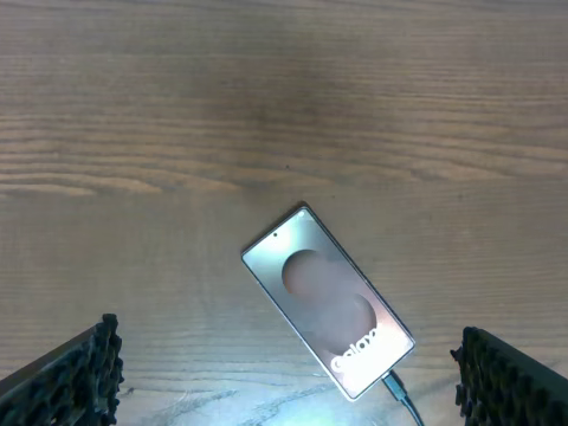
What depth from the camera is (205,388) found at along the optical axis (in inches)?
13.29

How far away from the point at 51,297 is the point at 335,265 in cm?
25.5

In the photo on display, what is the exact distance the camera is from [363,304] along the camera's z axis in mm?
345

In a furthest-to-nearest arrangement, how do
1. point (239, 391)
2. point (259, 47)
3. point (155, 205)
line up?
point (259, 47), point (155, 205), point (239, 391)

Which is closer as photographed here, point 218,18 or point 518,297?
point 518,297

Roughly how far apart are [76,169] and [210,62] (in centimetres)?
16.6

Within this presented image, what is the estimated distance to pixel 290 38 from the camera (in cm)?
39.8

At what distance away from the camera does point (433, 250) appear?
36.5 centimetres

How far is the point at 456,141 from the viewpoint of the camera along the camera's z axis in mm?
385

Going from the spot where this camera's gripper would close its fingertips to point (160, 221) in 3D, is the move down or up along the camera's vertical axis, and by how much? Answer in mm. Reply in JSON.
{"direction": "up", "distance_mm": 26}

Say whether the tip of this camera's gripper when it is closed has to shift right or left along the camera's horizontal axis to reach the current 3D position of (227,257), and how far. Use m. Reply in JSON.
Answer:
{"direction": "left", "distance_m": 0.055}

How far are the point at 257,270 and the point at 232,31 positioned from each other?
0.25 metres

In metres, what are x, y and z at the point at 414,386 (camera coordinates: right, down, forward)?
(0.119, 0.158, 0.343)

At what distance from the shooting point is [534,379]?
66 mm

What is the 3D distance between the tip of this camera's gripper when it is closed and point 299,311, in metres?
0.26

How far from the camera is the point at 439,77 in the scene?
396 mm

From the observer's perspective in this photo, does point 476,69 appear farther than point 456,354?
Yes

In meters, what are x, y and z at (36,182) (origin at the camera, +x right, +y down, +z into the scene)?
(-0.231, -0.028, 0.365)

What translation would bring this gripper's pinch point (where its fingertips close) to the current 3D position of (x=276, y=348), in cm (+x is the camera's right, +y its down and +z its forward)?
(-1.0, 8.8, 25.0)

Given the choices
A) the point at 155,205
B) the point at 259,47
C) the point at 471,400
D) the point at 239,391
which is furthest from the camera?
the point at 259,47

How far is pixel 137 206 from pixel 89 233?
0.05 metres

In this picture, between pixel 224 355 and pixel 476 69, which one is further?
pixel 476 69

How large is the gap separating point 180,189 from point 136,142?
0.06 metres

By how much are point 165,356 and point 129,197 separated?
0.15m

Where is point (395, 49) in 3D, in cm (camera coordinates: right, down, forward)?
(11.8, -17.3, 40.0)

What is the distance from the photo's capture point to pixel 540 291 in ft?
1.18

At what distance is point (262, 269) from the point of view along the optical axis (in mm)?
350
